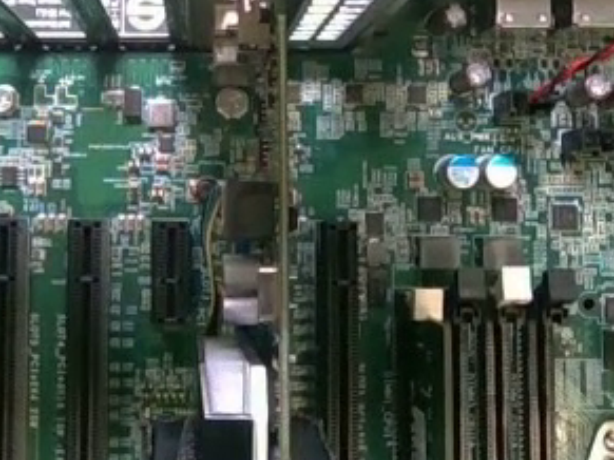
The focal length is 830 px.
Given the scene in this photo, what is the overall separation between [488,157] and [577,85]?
0.029 m

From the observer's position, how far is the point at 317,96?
21.2 centimetres

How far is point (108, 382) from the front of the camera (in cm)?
20.7

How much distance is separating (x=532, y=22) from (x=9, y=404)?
0.155 m

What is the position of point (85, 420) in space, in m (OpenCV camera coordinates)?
(-0.054, 0.047, 0.205)

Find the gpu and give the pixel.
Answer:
[269, 250]

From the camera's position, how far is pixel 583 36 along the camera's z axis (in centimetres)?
21.8

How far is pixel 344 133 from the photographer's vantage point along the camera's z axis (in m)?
0.213

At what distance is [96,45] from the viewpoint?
0.666ft

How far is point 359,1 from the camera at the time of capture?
0.524 ft

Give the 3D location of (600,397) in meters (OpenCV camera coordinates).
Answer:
(0.070, 0.040, 0.222)

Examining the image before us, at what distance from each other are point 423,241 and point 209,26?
0.252 ft

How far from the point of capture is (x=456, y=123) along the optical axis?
0.709 ft

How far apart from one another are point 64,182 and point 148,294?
0.116 ft

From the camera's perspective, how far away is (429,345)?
0.662ft
